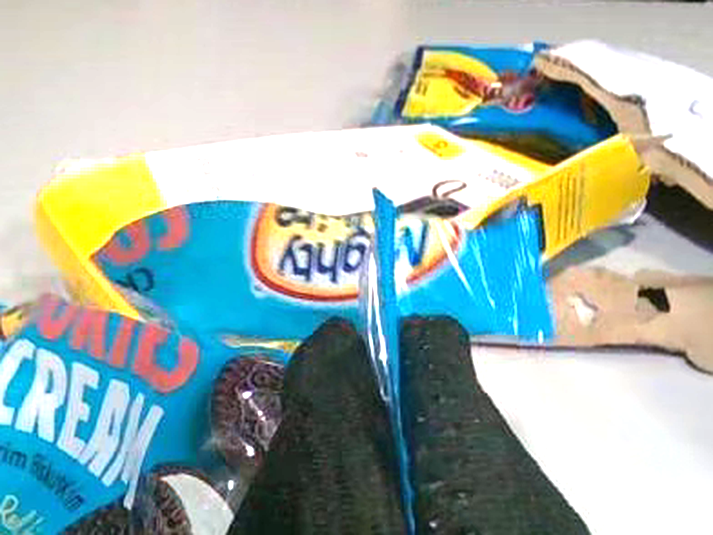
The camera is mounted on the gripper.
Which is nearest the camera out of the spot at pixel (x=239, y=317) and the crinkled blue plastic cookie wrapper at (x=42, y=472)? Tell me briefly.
Looks like the crinkled blue plastic cookie wrapper at (x=42, y=472).

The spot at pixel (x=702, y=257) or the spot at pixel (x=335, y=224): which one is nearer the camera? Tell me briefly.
That's the spot at pixel (x=335, y=224).

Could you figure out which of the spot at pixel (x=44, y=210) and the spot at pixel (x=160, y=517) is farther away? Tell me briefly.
It's the spot at pixel (x=44, y=210).

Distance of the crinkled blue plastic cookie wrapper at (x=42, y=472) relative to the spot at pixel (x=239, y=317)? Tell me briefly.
My estimate is 2.8 inches.

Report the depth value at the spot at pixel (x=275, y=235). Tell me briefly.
It's 8.0 inches away.

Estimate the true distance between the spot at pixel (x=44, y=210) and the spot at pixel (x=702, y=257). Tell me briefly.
~8.9 inches

